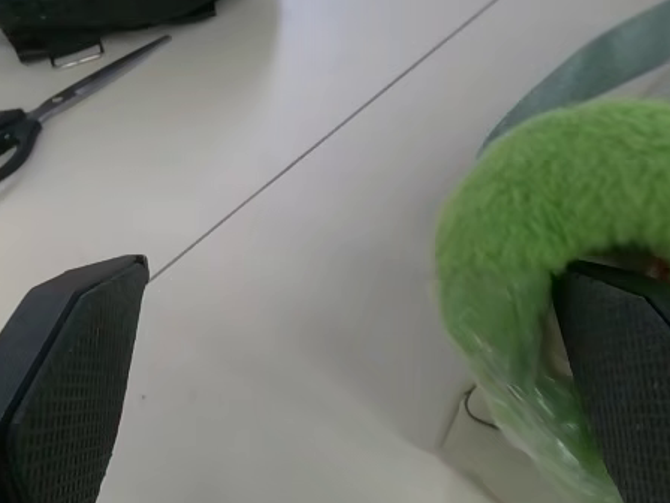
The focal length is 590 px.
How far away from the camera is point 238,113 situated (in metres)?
0.34

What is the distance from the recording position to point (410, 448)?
21.6 cm

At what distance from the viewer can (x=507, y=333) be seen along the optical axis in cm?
9.8

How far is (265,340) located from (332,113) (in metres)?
0.15

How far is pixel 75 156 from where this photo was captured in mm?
321

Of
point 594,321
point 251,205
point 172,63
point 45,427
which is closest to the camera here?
point 45,427

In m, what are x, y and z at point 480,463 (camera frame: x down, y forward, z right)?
(0.074, 0.211, 0.051)

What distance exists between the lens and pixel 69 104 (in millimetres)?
347

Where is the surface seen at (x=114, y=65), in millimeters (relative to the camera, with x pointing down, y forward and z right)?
(-120, 367, -142)

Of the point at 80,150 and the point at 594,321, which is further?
the point at 80,150

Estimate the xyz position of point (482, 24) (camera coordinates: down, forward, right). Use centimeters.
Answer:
(-14.4, 37.6, 9.3)

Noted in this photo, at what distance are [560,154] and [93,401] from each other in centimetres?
7.7

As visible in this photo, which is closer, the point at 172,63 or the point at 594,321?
the point at 594,321

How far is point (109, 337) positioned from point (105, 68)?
335mm

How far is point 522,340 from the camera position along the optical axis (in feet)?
0.32

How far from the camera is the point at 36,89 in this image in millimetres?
360

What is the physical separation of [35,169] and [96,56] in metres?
0.10

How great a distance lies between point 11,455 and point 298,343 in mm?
189

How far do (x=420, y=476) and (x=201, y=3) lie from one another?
31.0 centimetres

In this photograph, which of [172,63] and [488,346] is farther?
[172,63]

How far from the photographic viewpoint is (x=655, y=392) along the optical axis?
0.07 meters

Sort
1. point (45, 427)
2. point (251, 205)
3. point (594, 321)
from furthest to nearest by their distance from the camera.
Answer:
1. point (251, 205)
2. point (594, 321)
3. point (45, 427)

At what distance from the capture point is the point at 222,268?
0.27 m
